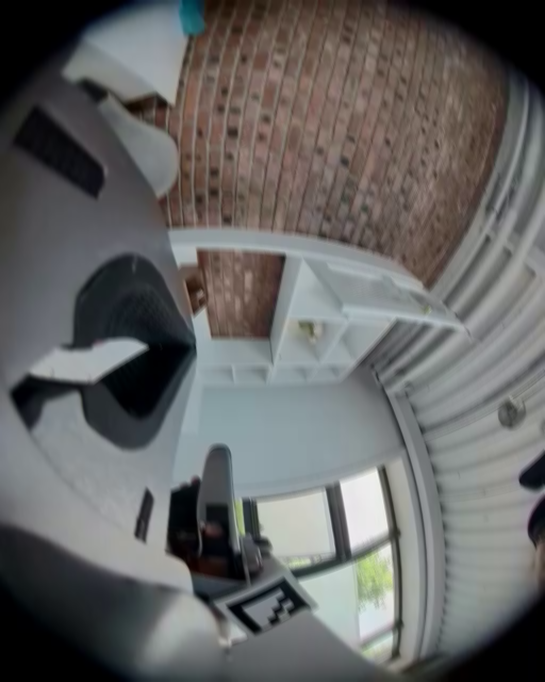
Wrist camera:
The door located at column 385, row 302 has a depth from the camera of 346 millimeters.
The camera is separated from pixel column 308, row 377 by 1247 millimeters.
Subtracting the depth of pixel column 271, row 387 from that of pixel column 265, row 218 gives -914 millimeters.
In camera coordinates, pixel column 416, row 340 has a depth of 1170 millimeters.
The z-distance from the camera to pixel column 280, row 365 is 1032 millimeters.
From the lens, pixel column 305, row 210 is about 612 millimeters away.
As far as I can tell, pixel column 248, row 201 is 560 millimeters from the camera.
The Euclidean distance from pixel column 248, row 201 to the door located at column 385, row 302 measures 677 millimeters.
